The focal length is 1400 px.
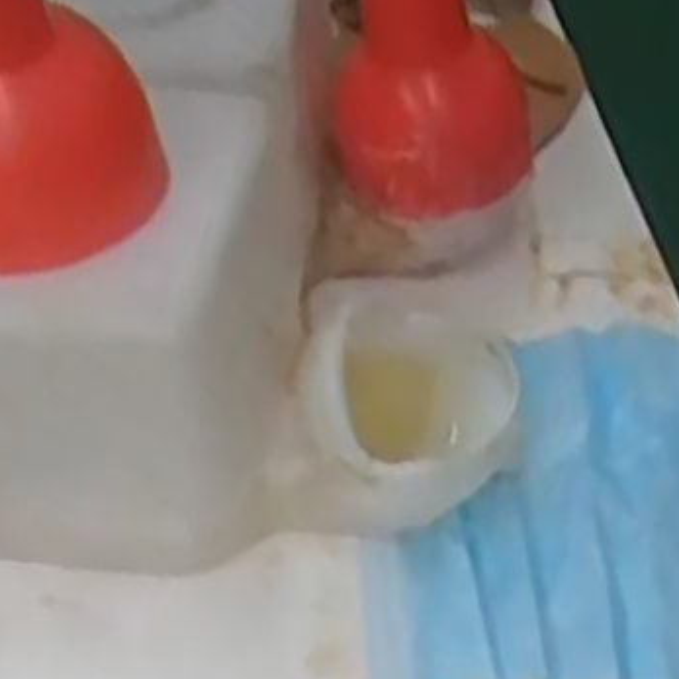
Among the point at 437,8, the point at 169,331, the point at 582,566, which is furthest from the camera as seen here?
the point at 437,8

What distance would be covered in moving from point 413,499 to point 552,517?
49 mm

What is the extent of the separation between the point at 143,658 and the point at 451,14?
23.1cm

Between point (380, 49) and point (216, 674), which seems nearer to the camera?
point (216, 674)

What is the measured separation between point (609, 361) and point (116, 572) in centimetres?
17.8

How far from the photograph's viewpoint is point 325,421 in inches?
16.85

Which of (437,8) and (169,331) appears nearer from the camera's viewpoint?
(169,331)

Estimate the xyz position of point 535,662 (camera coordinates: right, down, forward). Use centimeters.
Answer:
(5.7, 9.4, 40.2)

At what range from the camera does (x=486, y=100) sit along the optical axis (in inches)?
19.17

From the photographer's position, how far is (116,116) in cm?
39.5

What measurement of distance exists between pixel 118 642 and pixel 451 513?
108 mm

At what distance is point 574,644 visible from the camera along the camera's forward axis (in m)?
0.406

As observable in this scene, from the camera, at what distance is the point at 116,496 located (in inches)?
16.66

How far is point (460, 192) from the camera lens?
491 mm

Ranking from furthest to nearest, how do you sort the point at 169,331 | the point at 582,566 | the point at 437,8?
the point at 437,8 > the point at 582,566 > the point at 169,331

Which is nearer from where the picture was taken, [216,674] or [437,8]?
[216,674]

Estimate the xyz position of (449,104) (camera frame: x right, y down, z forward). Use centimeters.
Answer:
(3.7, -7.9, 47.9)

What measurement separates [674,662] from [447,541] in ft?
0.263

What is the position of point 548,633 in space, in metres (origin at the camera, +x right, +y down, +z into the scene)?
(0.062, 0.088, 0.411)

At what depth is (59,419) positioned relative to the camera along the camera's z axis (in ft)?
1.318

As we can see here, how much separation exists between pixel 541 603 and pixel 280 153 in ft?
0.529

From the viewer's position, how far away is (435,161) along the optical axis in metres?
0.483

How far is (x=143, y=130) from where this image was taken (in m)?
0.400
